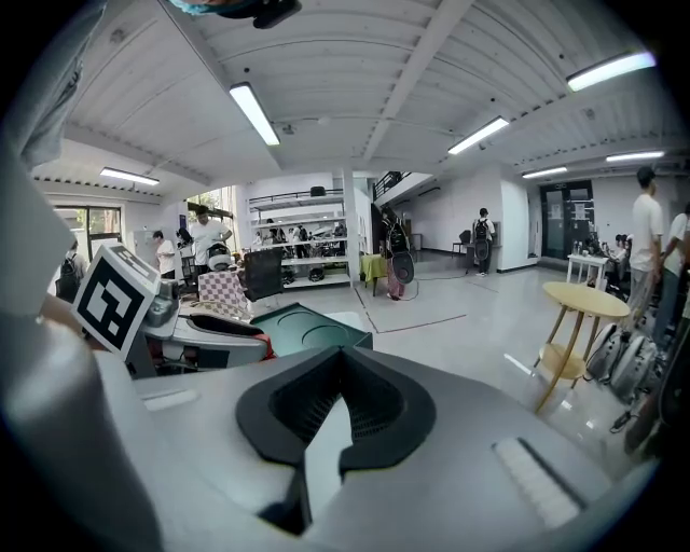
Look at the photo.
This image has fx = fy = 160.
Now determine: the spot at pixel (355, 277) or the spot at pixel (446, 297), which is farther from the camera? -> the spot at pixel (355, 277)
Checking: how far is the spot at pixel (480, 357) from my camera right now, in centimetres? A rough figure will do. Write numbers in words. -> one hundred sixteen centimetres
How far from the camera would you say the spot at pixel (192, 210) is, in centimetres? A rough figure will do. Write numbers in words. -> four hundred forty-one centimetres
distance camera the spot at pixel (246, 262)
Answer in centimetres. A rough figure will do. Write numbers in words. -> one hundred seventy-six centimetres
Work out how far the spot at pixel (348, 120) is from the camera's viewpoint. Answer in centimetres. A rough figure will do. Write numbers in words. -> two hundred fourteen centimetres
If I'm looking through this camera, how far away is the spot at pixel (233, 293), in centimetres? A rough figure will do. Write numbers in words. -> one hundred eighty-four centimetres
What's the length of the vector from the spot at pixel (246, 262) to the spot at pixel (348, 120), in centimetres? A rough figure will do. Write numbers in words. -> two hundred seventy centimetres
